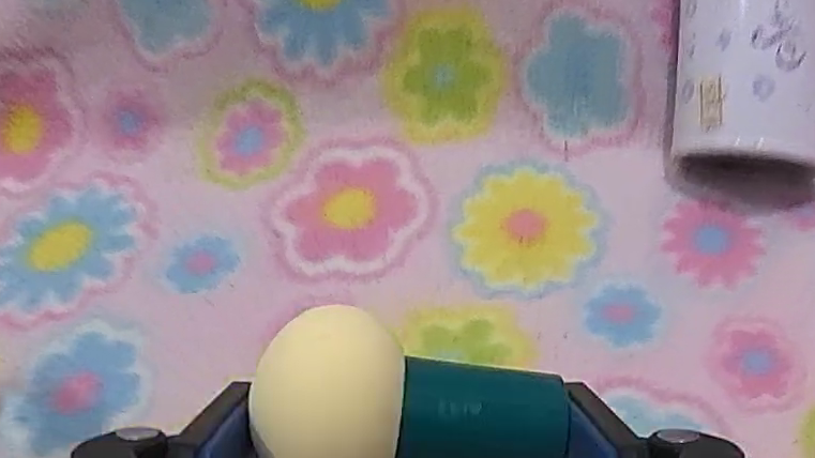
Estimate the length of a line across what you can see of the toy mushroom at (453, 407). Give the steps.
True span ~ 5.1 cm
Opposite edges: (248, 407), (569, 407)
Span in the image = 569 - 248 = 321 px
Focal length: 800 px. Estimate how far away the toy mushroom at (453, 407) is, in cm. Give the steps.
Distance from the camera = focal length * true span / span in the image = 800 * 5.1 / 321 = 12.7 cm
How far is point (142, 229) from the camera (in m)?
0.300
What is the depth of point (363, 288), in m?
0.270
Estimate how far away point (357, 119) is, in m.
0.333
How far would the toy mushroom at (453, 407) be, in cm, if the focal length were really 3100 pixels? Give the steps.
Distance from the camera = focal length * true span / span in the image = 3100 * 5.1 / 321 = 49.3 cm
